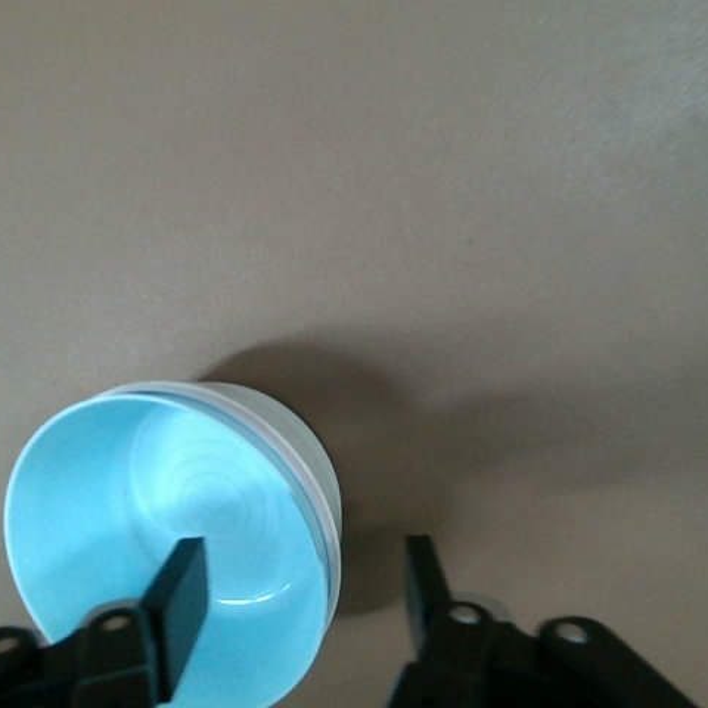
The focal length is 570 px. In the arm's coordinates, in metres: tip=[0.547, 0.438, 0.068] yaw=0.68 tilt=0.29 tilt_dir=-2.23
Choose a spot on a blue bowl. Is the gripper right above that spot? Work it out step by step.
Blue bowl: pixel (146, 516)
Going straight down, the gripper lands at: (319, 542)
Gap right in the image ≈ -0.080 m
Gap up in the image ≈ -0.015 m (as if seen from straight overhead; perspective puts the point's pixel above the landing spot)
Image right, in the arm's axes = (cos(yaw), sin(yaw)) = (cos(0.68), sin(0.68)) = (0.778, 0.629)
Image up, in the arm's axes = (-sin(yaw), cos(yaw)) = (-0.629, 0.778)
Move = gap right · image right + gap up · image up = -0.080 · (0.778, 0.629) + (-0.015) · (-0.629, 0.778) = (-0.053, -0.062) m
Target = tip + move = (0.547, 0.438) + (-0.053, -0.062) = (0.494, 0.376) m
Length of the move = √((-0.053)² + (-0.062)²) = 0.082 m
Lined up (within 0.02 m)? 0.082 ≥ 0.02, so no
